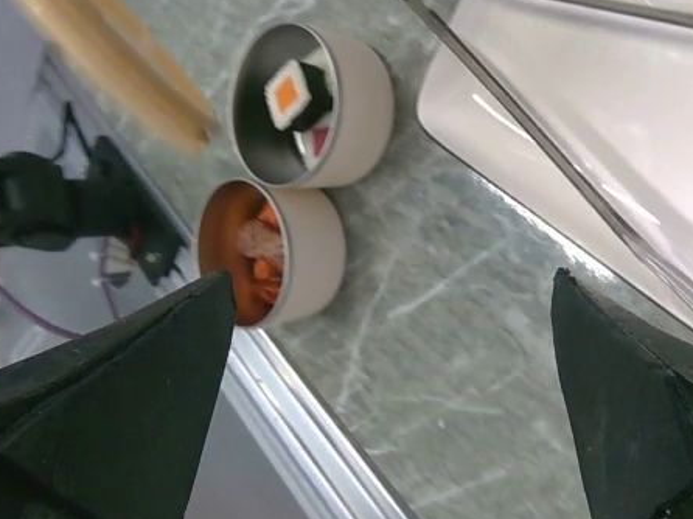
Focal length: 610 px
gripper lateral delta to the white plate at (679,153) ... Right 142 millimetres
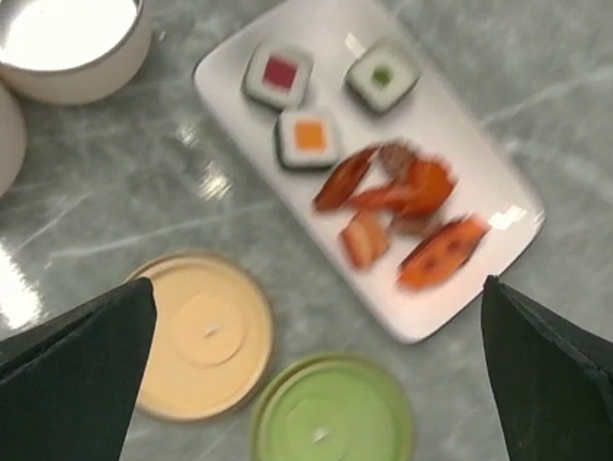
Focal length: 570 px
gripper lateral delta to the white rectangular plate at (498,189) ... Right 128 millimetres
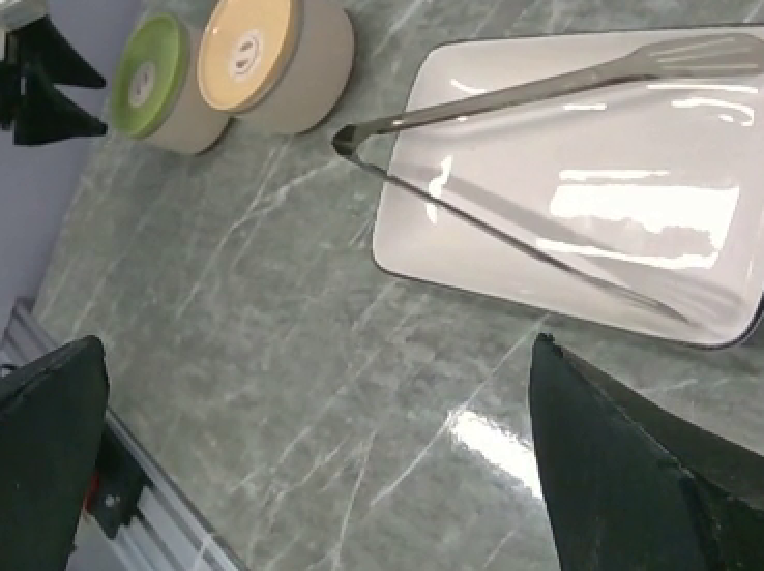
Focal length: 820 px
gripper lateral delta to the white plate at (742,158) ... Right 189 millimetres
